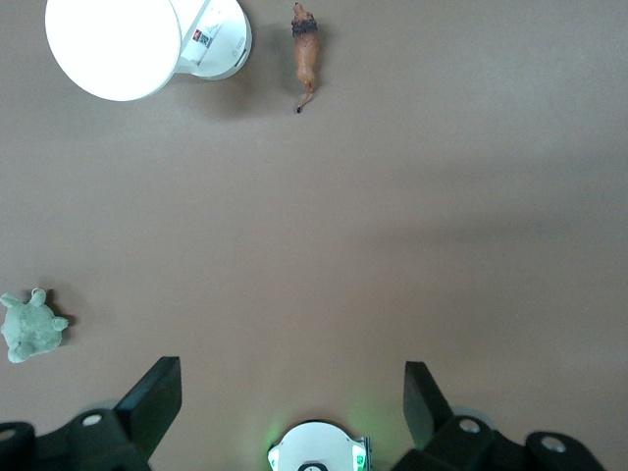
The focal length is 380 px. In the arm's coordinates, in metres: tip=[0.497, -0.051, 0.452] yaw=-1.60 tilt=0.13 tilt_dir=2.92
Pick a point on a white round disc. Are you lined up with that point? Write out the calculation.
White round disc: at (116, 46)
Where the gripper would land: (317, 216)
Offset right in the picture: about -0.172 m
Offset up in the picture: about 0.195 m
Picture right, in the arm's axes = (cos(yaw), sin(yaw)) = (cos(-1.60), sin(-1.60)) = (-0.029, -1.000)
Picture up, in the arm's axes = (-sin(yaw), cos(yaw)) = (1.000, -0.029)
Move = offset right * picture right + offset up * picture up = -0.172 * (-0.029, -1.000) + 0.195 * (1.000, -0.029) = (0.200, 0.166) m
New position = tip + move = (0.497, -0.051) + (0.200, 0.166) = (0.697, 0.115) m
Length of the move = sqrt(0.200^2 + 0.166^2) = 0.260 m
Lined up (within 0.02 m)? 0.260 >= 0.02, so no
